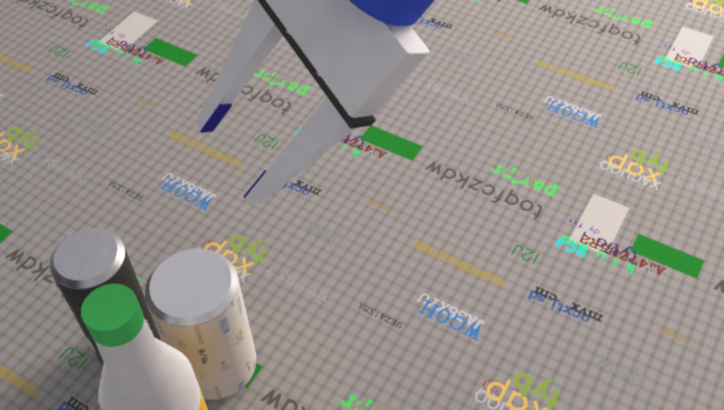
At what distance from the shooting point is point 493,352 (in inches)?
27.22

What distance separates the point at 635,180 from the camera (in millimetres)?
805

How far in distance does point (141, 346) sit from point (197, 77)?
492mm

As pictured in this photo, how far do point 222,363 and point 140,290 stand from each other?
0.09 meters

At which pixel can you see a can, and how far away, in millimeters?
(204, 319), 577 millimeters

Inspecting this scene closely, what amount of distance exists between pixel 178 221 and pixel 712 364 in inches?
19.00

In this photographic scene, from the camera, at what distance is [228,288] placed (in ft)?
1.94

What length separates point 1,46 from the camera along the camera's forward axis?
947mm

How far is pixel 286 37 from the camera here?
1.651 ft

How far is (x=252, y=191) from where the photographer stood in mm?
548

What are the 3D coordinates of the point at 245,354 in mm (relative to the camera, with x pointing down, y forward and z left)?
(115, 646, 90)

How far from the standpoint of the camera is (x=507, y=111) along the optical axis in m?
0.87

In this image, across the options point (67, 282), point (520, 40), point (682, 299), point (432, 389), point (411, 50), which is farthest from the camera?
point (520, 40)

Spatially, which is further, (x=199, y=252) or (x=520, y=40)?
(x=520, y=40)

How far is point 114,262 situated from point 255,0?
0.21m

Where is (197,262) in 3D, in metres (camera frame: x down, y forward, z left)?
(0.042, 0.604, 0.119)

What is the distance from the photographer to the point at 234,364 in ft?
2.09

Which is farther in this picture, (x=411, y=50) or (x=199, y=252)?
(x=199, y=252)
